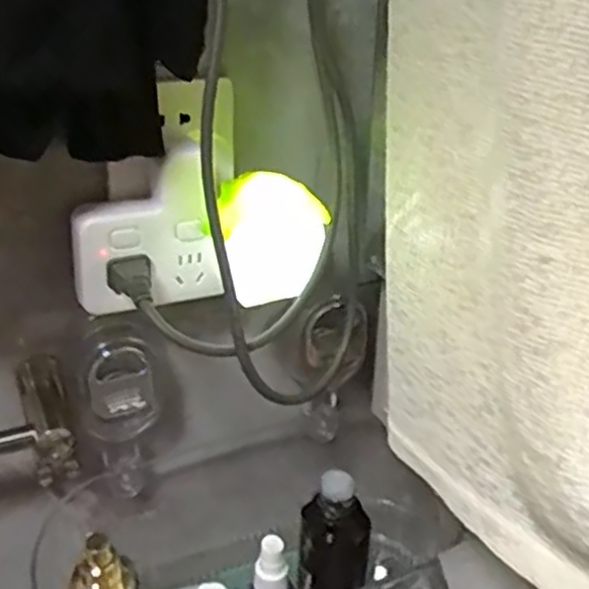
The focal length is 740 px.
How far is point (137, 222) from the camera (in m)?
0.448
